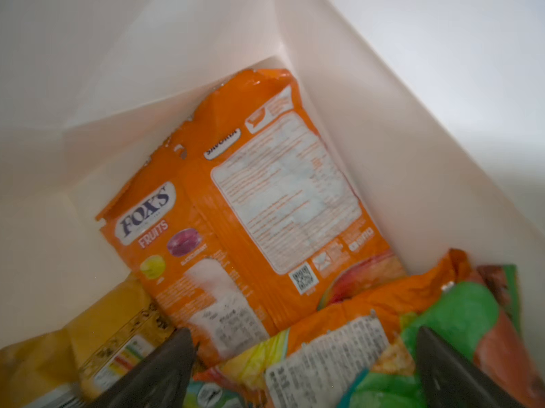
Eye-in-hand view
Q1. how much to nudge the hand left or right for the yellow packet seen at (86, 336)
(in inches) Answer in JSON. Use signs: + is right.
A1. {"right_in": -3.8}

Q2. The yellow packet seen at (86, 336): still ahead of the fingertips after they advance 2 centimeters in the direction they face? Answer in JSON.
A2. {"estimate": false}

